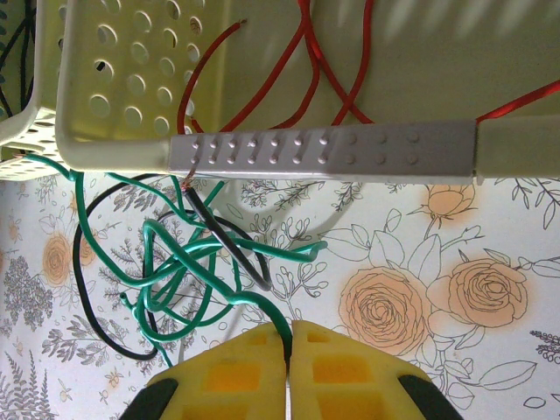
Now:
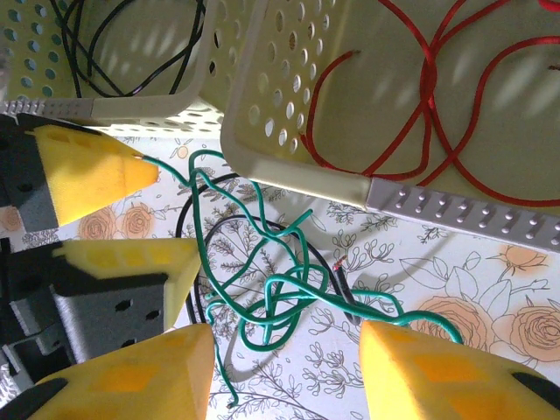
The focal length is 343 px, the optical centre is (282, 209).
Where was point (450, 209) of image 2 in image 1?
[240, 150]
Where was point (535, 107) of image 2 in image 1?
[429, 24]
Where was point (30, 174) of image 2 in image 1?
out of view
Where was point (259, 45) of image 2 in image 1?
[81, 30]
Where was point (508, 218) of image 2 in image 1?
[298, 143]
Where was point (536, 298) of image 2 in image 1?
[471, 251]
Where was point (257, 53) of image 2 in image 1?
[81, 39]
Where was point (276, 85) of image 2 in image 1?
[129, 71]
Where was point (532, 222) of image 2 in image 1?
[323, 142]
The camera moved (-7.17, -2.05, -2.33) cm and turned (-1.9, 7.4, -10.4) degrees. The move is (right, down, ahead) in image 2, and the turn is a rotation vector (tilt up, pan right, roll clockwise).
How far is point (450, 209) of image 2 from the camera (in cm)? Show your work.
Match in image 1: (240, 150)
Lens distortion: small
With the camera's turn undone = (240, 150) rotated by (1.9, -7.4, 10.4) degrees = (207, 126)
Parallax in x = 207 − 450 = -243 px
Pixels from centre = 207 − 282 = -75 px
Depth = (focal length × move right − pixels from centre × move ahead) ÷ parallax = (343 × (-7.17) − (-75) × (-2.33)) ÷ (-243) = (-2459.31 − 174.75) ÷ (-243) = -2634.06 ÷ (-243) = 10.8 cm
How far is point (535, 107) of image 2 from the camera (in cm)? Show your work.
Match in image 1: (429, 24)
Lens distortion: small
With the camera's turn undone = (429, 24) rotated by (1.9, -7.4, 10.4) degrees = (412, 44)
Parallax in x = 412 − 535 = -123 px
Pixels from centre = 412 − 282 = 130 px
Depth = (focal length × move right − pixels from centre × move ahead) ÷ parallax = (343 × (-7.17) − 130 × (-2.33)) ÷ (-123) = (-2459.31 − (-302.9)) ÷ (-123) = -2156.41 ÷ (-123) = 17.5 cm
